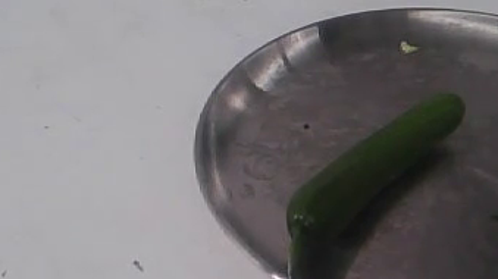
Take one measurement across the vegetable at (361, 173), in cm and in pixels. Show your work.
Actual span ≈ 2.3 cm
Endpoints: (342, 154), (379, 192)
Span in the image = √((379 - 342)² + (192 - 154)²) = 53 px
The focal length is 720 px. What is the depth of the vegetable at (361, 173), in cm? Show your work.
Distance = focal length · actual span / span in the image = 720 · 2.3 / 53 = 31.2 cm
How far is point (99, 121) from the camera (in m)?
0.379
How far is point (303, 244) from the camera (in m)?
0.284
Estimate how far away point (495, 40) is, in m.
0.431
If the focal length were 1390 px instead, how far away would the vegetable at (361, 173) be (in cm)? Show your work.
Distance = focal length · actual span / span in the image = 1390 · 2.3 / 53 = 60.3 cm
